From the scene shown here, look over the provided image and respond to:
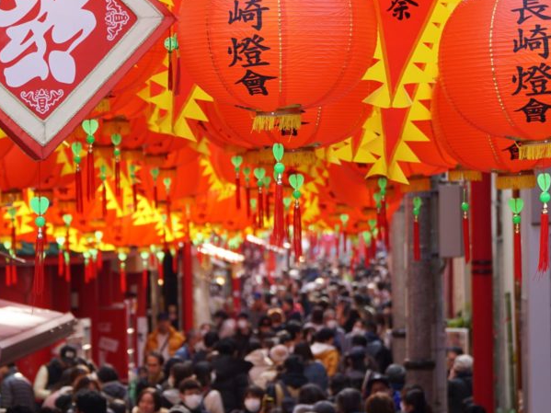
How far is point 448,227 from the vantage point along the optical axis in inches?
1233

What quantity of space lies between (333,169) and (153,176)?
2.41 meters

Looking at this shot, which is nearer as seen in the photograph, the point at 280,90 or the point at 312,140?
the point at 280,90

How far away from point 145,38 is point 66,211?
22.0 meters

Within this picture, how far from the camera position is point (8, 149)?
2040 centimetres

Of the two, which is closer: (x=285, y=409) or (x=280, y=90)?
(x=280, y=90)

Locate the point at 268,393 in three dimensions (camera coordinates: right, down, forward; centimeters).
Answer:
(-8, 197, 2889)

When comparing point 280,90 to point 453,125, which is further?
point 453,125

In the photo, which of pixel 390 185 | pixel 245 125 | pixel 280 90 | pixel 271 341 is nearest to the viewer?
pixel 280 90

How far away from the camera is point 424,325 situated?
32707mm

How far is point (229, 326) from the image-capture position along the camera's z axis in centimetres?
5208

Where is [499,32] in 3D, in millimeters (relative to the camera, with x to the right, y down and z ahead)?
(1003, -780, 12254)

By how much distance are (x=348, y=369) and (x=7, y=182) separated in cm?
1475

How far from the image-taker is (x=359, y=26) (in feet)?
40.1

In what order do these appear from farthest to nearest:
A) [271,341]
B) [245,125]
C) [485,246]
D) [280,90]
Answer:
[271,341]
[485,246]
[245,125]
[280,90]

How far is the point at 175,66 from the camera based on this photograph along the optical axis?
16366mm

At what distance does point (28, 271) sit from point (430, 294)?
24022 millimetres

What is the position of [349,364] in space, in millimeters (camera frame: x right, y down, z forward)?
(1022, 2198, 37962)

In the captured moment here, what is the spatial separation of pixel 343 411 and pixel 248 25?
1184cm

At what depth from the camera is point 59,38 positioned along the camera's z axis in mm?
12639

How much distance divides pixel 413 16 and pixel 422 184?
756 centimetres

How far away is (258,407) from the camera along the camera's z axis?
94.6 ft

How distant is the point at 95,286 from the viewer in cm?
6707
